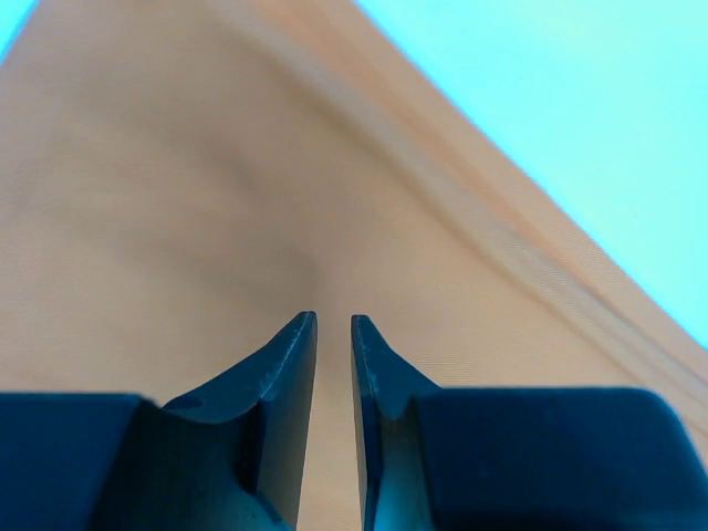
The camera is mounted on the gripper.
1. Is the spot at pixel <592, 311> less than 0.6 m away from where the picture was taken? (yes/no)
yes
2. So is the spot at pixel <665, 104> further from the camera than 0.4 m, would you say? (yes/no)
no
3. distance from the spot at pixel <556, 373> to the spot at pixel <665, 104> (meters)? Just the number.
0.161
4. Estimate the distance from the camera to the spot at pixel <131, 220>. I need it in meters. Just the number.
0.185
